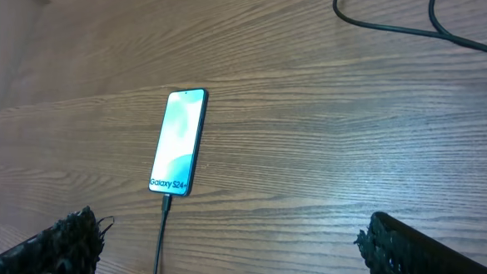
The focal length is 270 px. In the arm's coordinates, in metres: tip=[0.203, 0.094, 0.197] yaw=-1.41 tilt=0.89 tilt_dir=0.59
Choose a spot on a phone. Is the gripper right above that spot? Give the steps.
Phone: pixel (178, 143)
Where the gripper would land: (334, 226)
Gap right in the image ≈ -0.206 m
Gap up in the image ≈ 0.113 m
Image right, in the arm's axes = (cos(yaw), sin(yaw)) = (cos(-1.41), sin(-1.41)) = (0.160, -0.987)
Image up, in the arm's axes = (-sin(yaw), cos(yaw)) = (0.987, 0.160)
Move = gap right × image right + gap up × image up = -0.206 × (0.160, -0.987) + 0.113 × (0.987, 0.160) = (0.079, 0.221) m
New position = tip + move = (0.203, 0.094) + (0.079, 0.221) = (0.282, 0.315) m
Distance to move = √(0.079² + 0.221²) = 0.235 m
Lined up (within 0.02 m)? 0.235 ≥ 0.02, so no
